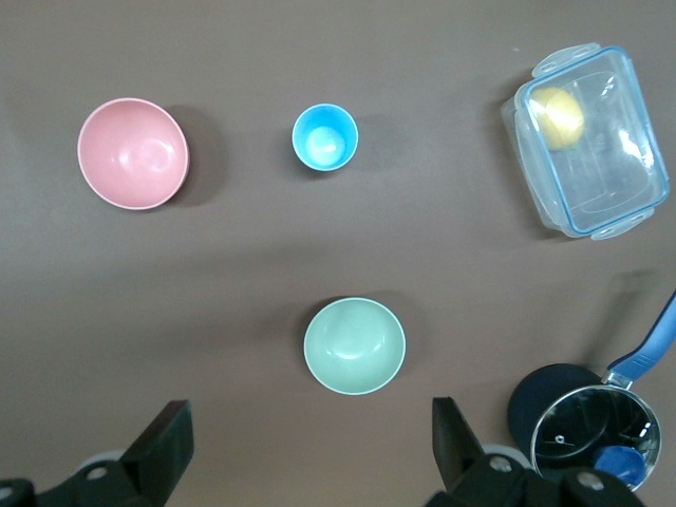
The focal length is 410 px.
Give the straight-line distance between the blue bowl near [324, 136] and the tool tip.
Answer:
43.4 centimeters
Measure how far the green bowl near [355, 342] is from the gripper's fingertips.
Answer:
42.9 centimeters
